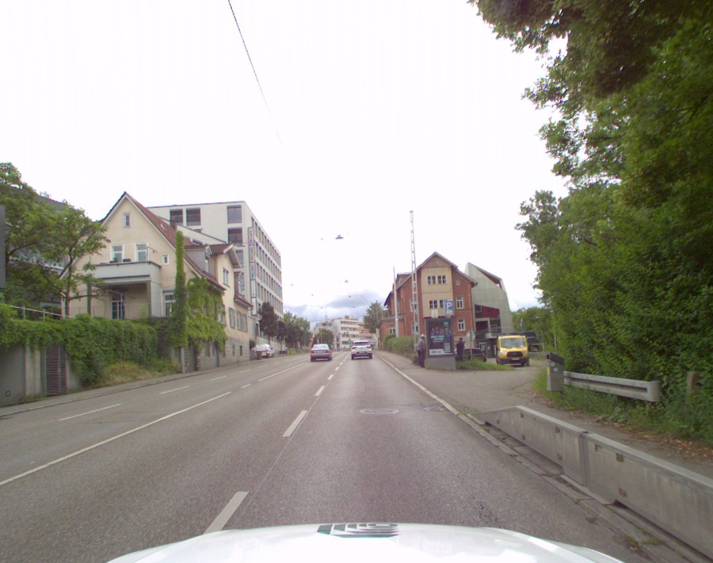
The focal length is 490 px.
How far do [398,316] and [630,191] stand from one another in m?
66.9

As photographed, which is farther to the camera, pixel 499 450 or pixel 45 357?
pixel 45 357

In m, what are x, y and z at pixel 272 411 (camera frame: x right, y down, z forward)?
(-1.88, 2.86, 10.58)

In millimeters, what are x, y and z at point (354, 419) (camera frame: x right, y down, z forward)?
(-49, 2678, 9363)

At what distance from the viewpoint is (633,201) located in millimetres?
6600

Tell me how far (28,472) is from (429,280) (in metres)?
68.2

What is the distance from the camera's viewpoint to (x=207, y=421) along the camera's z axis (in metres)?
9.38

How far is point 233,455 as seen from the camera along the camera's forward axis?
6.55 metres

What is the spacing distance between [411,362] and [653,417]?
2242cm

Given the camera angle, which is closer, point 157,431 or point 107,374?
point 157,431

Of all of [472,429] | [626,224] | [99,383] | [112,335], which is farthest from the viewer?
[112,335]

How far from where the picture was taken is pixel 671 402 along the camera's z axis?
22.4 ft

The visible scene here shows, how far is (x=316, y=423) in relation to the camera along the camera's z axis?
883 centimetres

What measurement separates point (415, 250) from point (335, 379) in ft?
40.0

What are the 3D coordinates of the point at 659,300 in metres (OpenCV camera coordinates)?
(4.90, 0.34, 8.03)

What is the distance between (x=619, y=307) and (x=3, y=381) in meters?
21.2

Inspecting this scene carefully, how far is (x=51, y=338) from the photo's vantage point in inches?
814

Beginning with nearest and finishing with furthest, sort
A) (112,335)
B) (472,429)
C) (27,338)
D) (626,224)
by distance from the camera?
(472,429), (626,224), (27,338), (112,335)

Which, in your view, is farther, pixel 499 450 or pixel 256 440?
pixel 256 440

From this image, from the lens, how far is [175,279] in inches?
1462

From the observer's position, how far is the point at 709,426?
583 centimetres

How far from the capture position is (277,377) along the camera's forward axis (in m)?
21.4

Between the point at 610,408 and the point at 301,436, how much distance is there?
215 inches
